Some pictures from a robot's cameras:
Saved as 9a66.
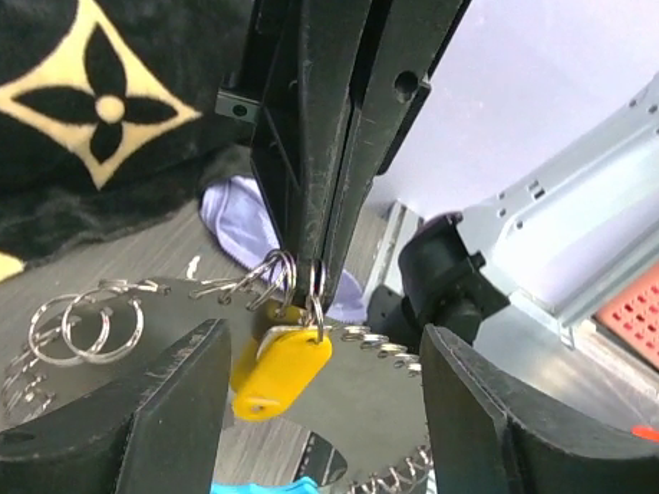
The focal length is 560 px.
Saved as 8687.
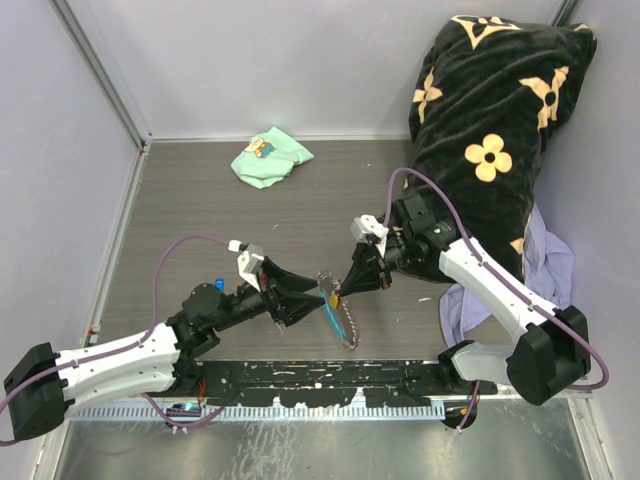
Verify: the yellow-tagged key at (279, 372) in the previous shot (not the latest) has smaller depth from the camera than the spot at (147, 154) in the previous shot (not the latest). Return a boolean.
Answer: true
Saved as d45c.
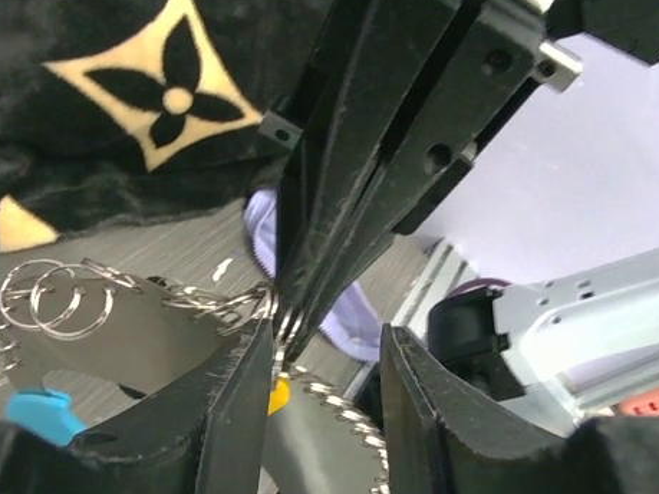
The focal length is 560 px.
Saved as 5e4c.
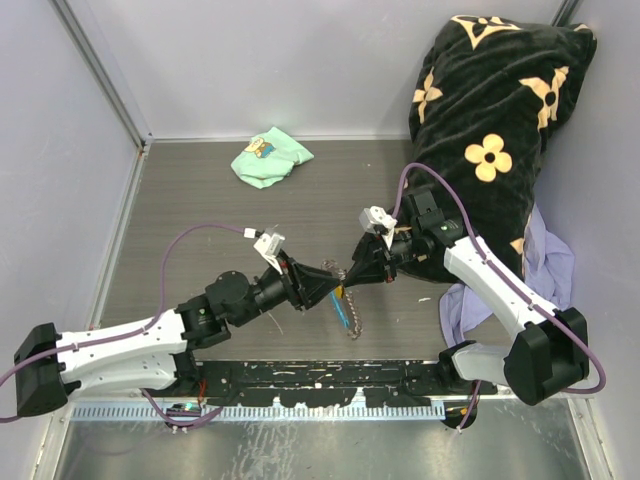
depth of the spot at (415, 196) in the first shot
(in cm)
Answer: ~79.7 cm
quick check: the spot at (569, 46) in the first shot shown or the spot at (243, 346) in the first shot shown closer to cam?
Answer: the spot at (243, 346) in the first shot shown
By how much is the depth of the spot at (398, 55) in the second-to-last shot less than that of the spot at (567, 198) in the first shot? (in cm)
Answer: 23.5 cm
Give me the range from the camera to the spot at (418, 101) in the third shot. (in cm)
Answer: ~17.5 cm
